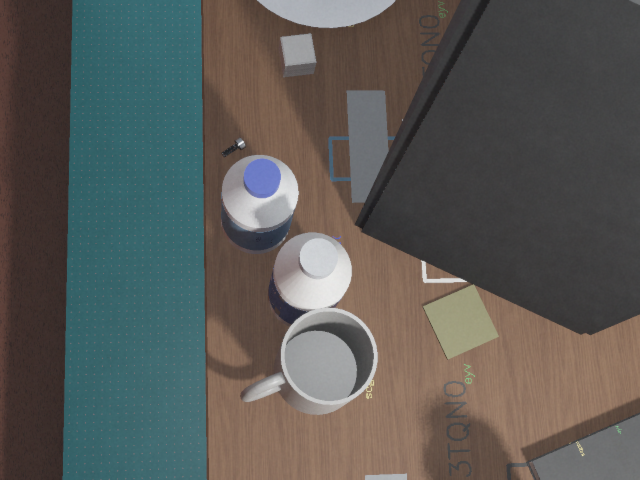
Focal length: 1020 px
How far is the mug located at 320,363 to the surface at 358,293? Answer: Around 75 millimeters, point to point.
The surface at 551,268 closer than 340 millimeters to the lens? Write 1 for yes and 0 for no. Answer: 0
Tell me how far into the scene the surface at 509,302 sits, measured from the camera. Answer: Estimated at 963 millimeters.
